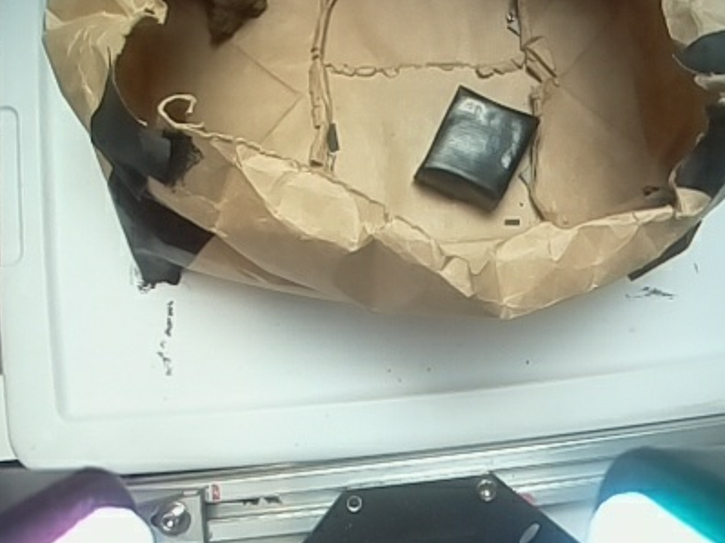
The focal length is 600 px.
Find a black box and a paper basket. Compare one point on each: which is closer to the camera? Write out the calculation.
Black box: at (476, 144), depth ≈ 27.8 cm
Paper basket: at (346, 240), depth ≈ 18.3 cm
Comparison: 18.3 < 27.8
Answer: paper basket
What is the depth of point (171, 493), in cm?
28.5
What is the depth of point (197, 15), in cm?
30.4
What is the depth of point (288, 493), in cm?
28.4
